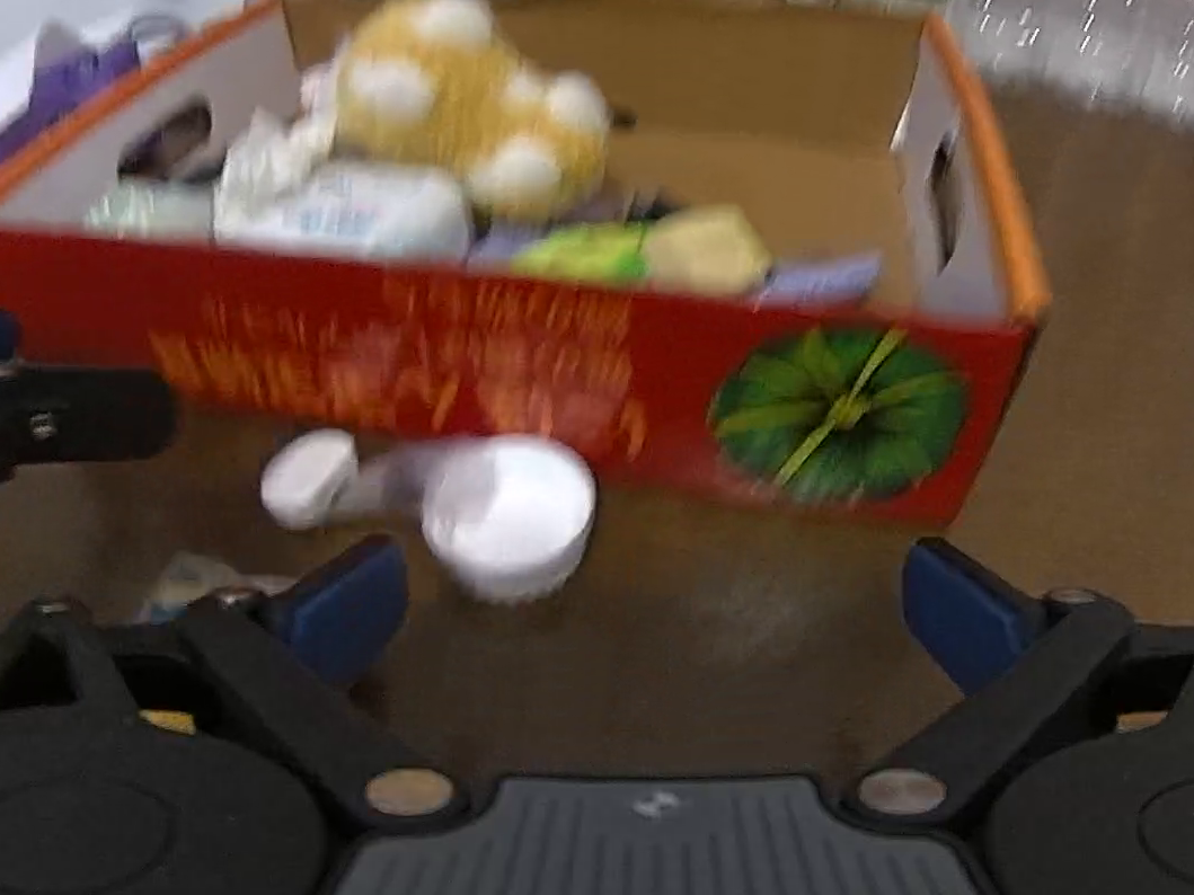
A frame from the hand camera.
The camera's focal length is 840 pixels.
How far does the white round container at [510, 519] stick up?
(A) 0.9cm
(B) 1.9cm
B
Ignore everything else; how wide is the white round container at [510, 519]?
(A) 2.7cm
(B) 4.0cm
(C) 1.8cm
B
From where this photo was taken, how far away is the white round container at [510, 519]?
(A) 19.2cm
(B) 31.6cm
A
